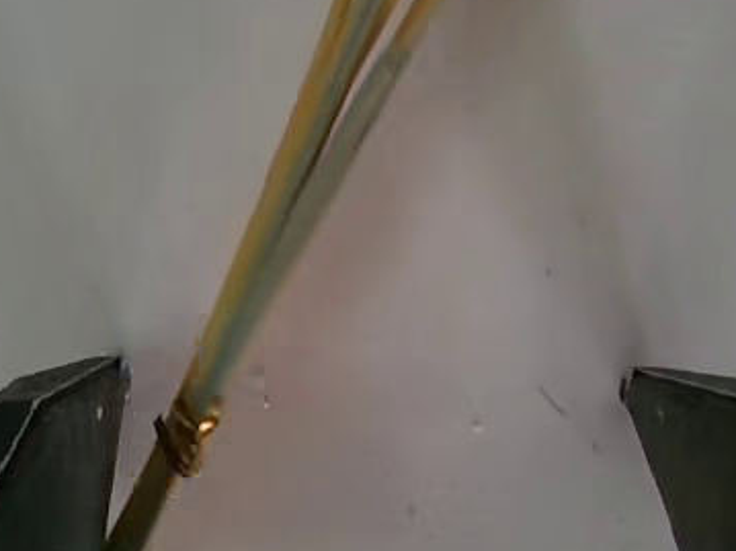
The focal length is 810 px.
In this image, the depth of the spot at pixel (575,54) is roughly 10.8 cm.
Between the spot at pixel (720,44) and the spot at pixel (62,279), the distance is 9.2 cm.
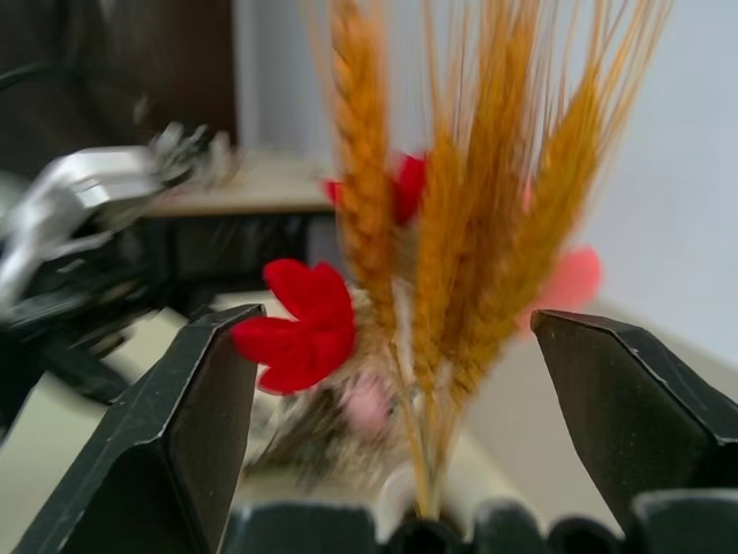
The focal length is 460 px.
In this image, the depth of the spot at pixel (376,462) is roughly 37.4 cm.
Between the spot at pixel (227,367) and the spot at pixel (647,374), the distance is 6.8 cm.
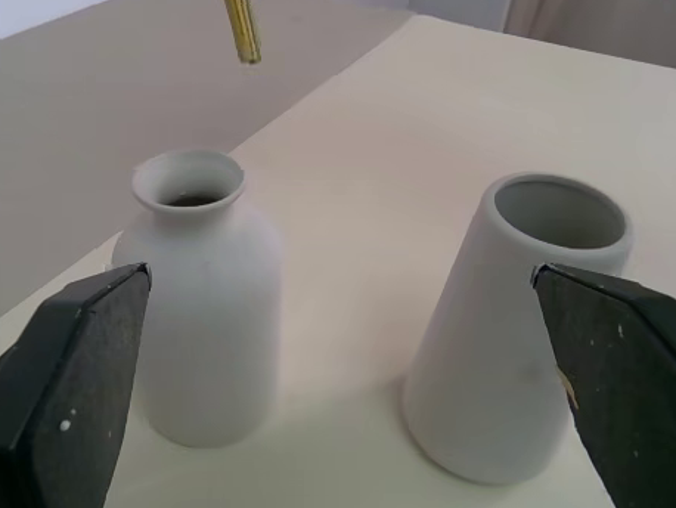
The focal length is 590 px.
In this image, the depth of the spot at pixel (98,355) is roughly 7.5 cm.
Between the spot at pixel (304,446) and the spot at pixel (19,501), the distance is 24.5 cm.
